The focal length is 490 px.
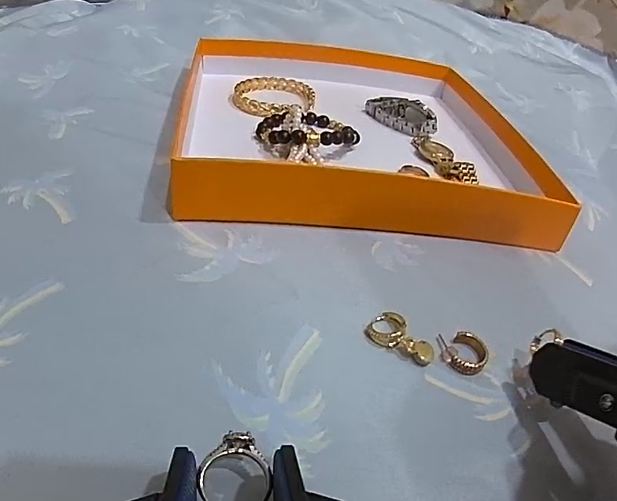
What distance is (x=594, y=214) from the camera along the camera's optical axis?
0.971ft

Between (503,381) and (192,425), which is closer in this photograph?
(192,425)

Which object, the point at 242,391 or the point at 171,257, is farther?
the point at 171,257

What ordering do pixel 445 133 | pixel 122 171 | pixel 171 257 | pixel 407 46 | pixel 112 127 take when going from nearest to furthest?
pixel 171 257 → pixel 122 171 → pixel 112 127 → pixel 445 133 → pixel 407 46

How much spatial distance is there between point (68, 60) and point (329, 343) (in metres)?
0.332

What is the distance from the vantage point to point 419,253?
21.9 centimetres

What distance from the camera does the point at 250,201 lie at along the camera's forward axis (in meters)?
0.208

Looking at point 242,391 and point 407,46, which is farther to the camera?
point 407,46

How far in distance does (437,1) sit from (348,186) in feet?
1.391

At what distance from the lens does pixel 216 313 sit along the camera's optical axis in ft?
0.561

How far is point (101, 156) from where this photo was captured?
249 millimetres

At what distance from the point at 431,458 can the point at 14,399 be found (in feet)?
0.442

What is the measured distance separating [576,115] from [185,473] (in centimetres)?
47.9

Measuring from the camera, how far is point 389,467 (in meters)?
0.133

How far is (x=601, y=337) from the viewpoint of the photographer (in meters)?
0.199

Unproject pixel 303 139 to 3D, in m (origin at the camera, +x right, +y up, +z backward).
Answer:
(-0.002, 0.059, -0.255)

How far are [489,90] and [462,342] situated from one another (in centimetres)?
32.9

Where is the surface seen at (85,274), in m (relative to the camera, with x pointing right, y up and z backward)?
(-0.087, -0.007, -0.176)

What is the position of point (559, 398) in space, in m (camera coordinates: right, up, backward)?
(0.085, -0.044, -0.140)

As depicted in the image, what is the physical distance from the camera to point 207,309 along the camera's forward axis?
0.172 metres

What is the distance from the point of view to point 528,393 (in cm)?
16.5

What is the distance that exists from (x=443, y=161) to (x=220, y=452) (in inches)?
8.84

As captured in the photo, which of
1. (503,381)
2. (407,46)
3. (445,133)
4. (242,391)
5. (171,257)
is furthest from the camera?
(407,46)
